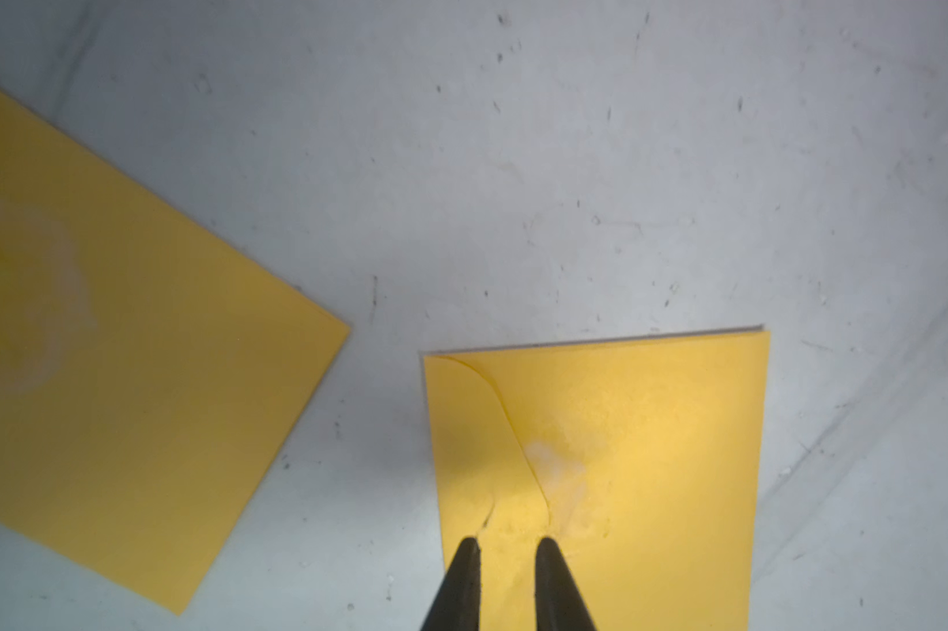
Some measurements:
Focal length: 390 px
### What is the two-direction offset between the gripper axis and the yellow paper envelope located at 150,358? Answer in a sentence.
The in-plane displacement from the gripper axis to the yellow paper envelope located at 150,358 amounts to 107 mm left and 32 mm up.

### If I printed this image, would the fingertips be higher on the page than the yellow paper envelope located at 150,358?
No.

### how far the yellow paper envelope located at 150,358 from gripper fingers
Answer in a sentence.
Measured from the fingertips, the yellow paper envelope located at 150,358 is 117 mm away.

